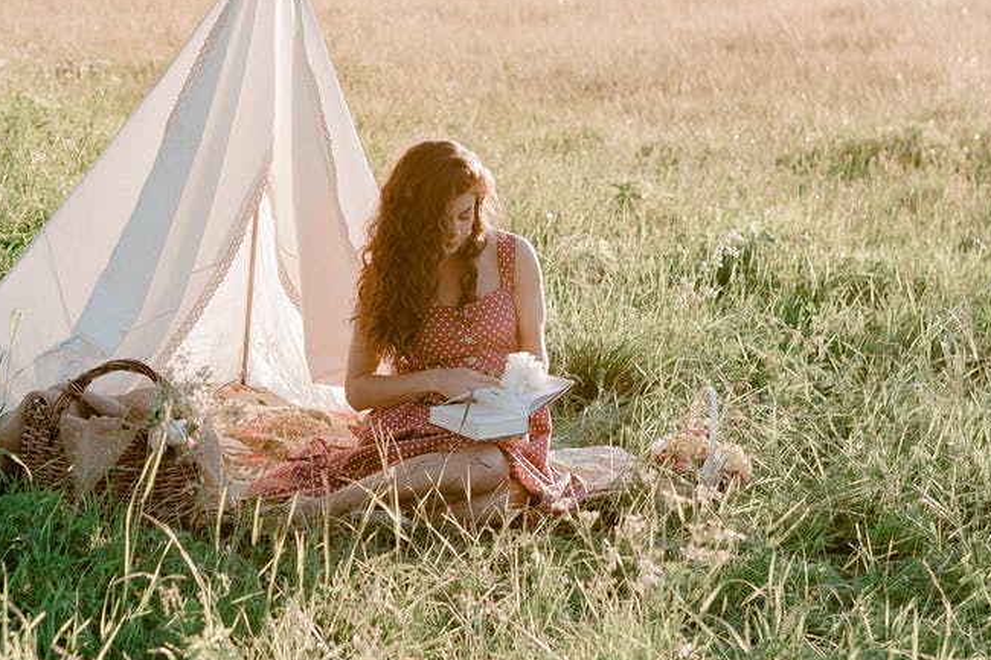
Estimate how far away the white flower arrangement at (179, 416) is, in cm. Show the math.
Edges: (175, 381), (175, 452)
Physical size ≈ 21.6 cm
Size in the image = 452 − 381 = 71 px
Focal length ≈ 1440 px
Depth = focal length × physical size / size in the image = 1440 × 21.6 / 71 = 438.1 cm
